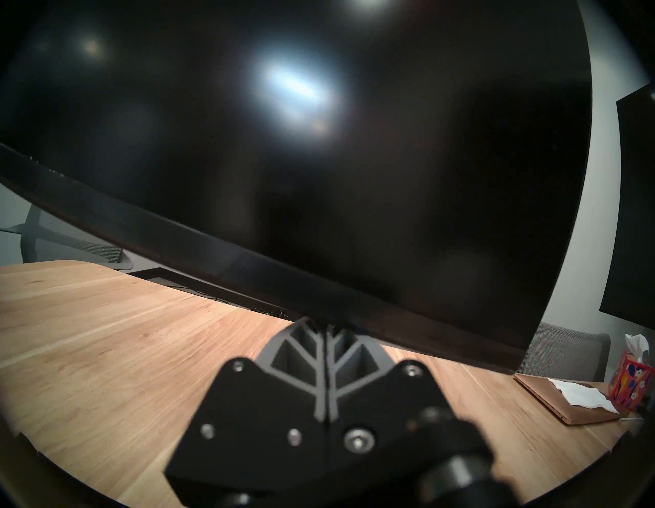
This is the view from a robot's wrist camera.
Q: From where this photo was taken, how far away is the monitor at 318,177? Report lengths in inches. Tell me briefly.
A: Depth: 3.6 in.
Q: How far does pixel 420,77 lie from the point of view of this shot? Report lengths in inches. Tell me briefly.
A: 3.8 in, roughly.
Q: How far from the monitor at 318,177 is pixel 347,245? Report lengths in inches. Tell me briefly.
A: roughly 1.1 in
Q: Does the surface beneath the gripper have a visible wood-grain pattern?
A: Yes, the surface has a visible wood-grain pattern.
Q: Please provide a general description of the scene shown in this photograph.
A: The photograph shows a large dark screen looming over a tabletop, with the robot's black and grey gripper in the foreground. A tissue box and a flat brown item with a white sheet on it rest on the right side, and parts of chairs are visible in the background.
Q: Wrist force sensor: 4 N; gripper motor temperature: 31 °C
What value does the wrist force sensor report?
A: 4 N
